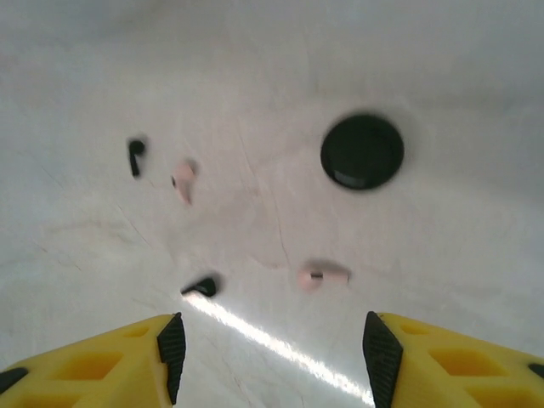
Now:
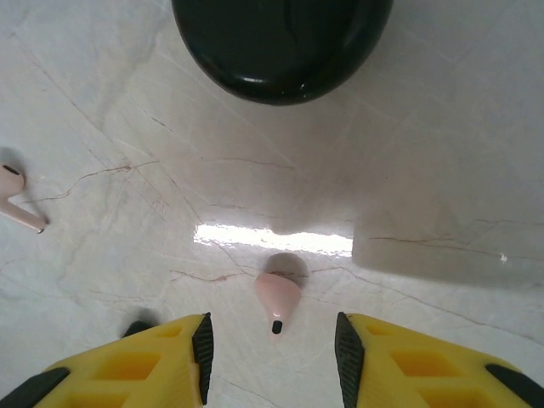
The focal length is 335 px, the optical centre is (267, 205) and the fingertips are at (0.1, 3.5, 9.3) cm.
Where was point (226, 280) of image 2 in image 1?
[276, 266]
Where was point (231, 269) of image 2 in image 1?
[283, 260]
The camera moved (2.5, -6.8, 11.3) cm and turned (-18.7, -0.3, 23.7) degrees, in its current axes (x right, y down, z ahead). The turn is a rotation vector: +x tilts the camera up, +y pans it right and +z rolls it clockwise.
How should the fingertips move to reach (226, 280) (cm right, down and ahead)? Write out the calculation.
Same point in image 1: (276, 266)
Lens distortion: small
Without the rotation = (276, 266) rotated by (18.7, 0.3, -23.7) degrees = (279, 150)
Shift in y = 150 - 280 = -130 px
Pixels from centre = 150 - 205 = -55 px
Depth = (focal length * move down - pixels from centre * move ahead) / shift = (335 * (-6.8) - (-55) * 11.3) / (-130) = (-2278 - (-621.5)) / (-130) = -1656.5 / (-130) = 12.7 cm
Right of the camera = (x - centre x) * depth / focal length = (226 - 267) * 12.7 / 335 = -1.6 cm
Down from the camera = (y - centre y) * depth / focal length = (280 - 205) * 12.7 / 335 = 2.8 cm
Offset = (right, down, depth) - fingertips = (-1.6, 2.8, 12.7) - (0.1, 3.5, 9.3) = (-1.7, -0.7, 3.4) cm
Would the fingertips close on that exact spot? no
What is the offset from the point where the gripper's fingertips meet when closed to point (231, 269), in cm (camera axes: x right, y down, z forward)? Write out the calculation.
Same point in image 1: (283, 260)
Lens distortion: small
Without the rotation = (283, 260) rotated by (18.7, 0.3, -23.7) degrees = (283, 141)
Shift in y = 141 - 269 = -128 px
Pixels from centre = 141 - 205 = -64 px
Depth = (focal length * move down - pixels from centre * move ahead) / shift = (335 * (-6.8) - (-64) * 11.3) / (-128) = (-2278 - (-723.2)) / (-128) = -1554.8 / (-128) = 12.1 cm
Right of the camera = (x - centre x) * depth / focal length = (231 - 267) * 12.1 / 335 = -1.3 cm
Down from the camera = (y - centre y) * depth / focal length = (269 - 205) * 12.1 / 335 = 2.3 cm
Offset = (right, down, depth) - fingertips = (-1.3, 2.3, 12.1) - (0.1, 3.5, 9.3) = (-1.4, -1.2, 2.8) cm
Would the fingertips close on that exact spot? no
